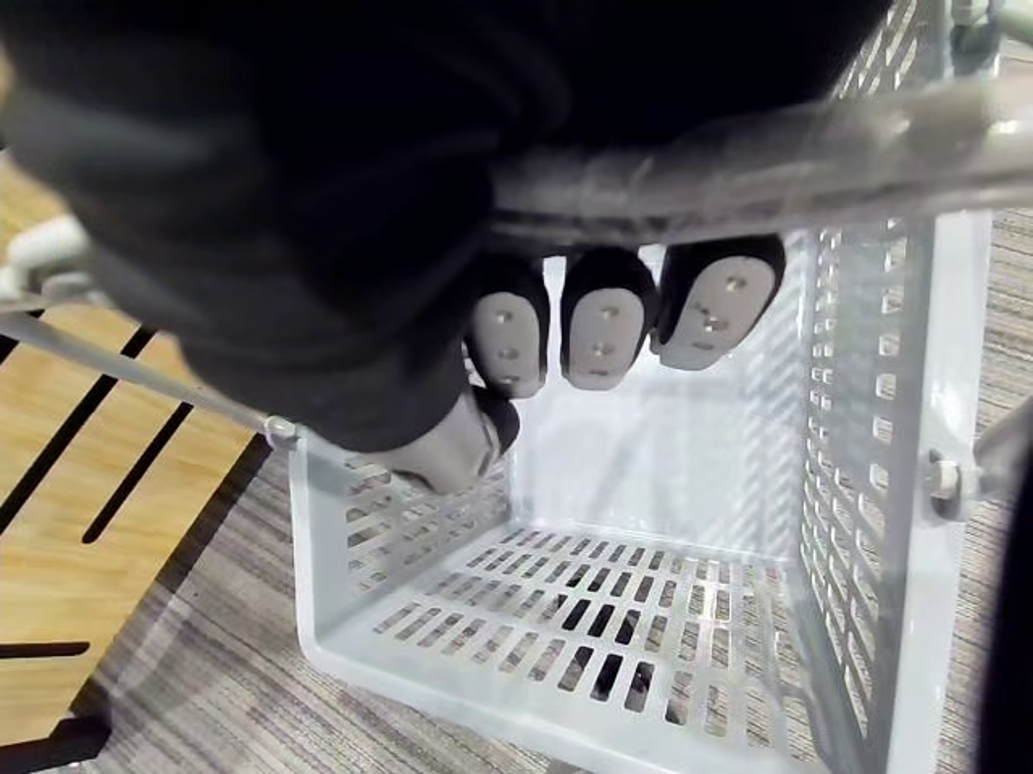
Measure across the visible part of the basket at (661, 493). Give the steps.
True span ≈ 25.3 cm
Endpoints: (292, 493), (928, 493)
Apparent span = 928 - 292 = 636 px
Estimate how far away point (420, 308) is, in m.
0.064
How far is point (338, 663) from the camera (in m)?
0.244
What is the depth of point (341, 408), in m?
0.072
